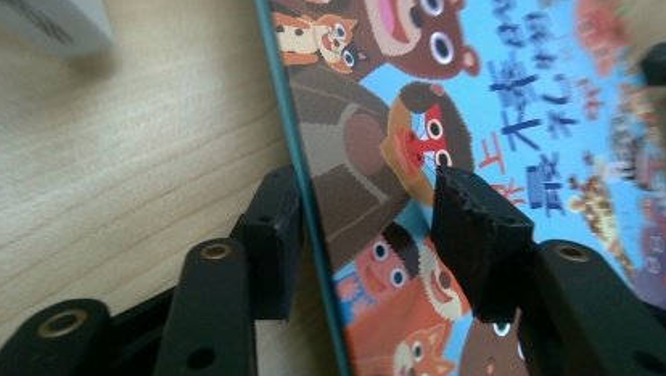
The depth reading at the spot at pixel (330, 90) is 10.2 cm.
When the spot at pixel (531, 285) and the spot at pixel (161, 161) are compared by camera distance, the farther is the spot at pixel (161, 161).
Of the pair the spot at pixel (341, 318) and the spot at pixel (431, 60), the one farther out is the spot at pixel (431, 60).
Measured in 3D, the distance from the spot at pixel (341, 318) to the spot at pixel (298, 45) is 7.7 cm.
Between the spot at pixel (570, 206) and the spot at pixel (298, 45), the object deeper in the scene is the spot at pixel (570, 206).
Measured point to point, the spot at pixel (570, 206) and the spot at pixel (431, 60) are 10.3 cm apart.
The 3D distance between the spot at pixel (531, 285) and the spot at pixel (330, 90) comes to 7.1 cm.
